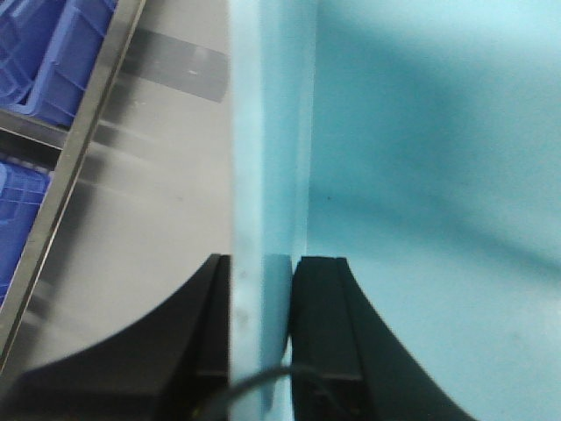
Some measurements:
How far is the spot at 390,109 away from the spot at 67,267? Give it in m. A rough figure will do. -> 1.09 metres
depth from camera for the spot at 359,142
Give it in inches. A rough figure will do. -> 7 inches
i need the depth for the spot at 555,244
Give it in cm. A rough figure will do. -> 17 centimetres
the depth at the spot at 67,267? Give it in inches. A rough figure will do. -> 43 inches
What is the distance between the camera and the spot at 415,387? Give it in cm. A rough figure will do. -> 6 centimetres
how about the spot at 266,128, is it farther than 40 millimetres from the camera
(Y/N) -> Y
